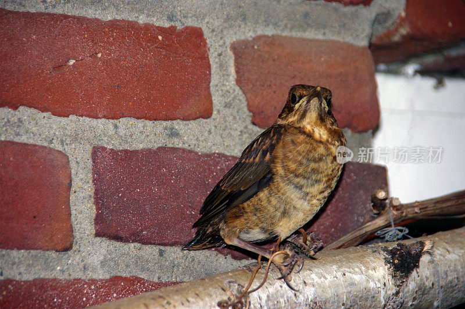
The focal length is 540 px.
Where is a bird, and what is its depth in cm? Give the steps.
Location: (276, 180)
Opposite edges: (229, 244), (331, 93)
Apparent size = sqrt((331 - 229)^2 + (244 - 93)^2) = 182 px
True size: about 13.0 cm
Depth = focal length * true size / apparent size = 540 * 13.0 / 182 = 38.6 cm
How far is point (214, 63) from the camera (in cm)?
40.8
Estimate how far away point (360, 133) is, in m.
0.458
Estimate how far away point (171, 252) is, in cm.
38.3
